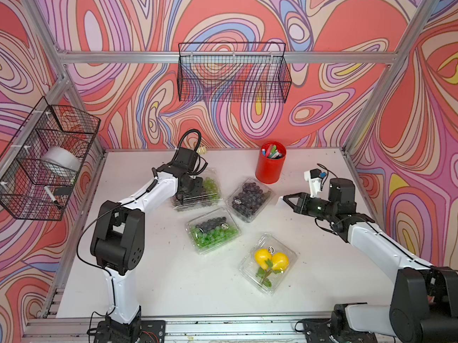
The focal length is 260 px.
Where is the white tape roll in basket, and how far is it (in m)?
(62, 157), 0.754 m
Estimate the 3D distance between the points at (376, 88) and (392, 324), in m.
0.876
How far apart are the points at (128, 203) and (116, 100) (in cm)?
66.7
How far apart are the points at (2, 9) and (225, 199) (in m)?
0.870
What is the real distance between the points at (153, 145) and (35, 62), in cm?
55.5
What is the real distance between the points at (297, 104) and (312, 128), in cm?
16.4
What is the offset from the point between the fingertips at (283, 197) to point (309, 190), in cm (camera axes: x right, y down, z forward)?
5.6, -3.0, -8.2
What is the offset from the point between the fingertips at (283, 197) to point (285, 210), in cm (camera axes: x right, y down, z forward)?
4.9, 6.4, 15.5
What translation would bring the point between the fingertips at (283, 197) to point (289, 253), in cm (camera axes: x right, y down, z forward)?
1.7, 18.4, -1.3
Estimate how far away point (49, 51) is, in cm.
86.7
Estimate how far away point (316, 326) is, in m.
0.758
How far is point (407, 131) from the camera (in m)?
0.884
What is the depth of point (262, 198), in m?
0.994
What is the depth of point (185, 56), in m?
0.885
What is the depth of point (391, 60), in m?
0.919
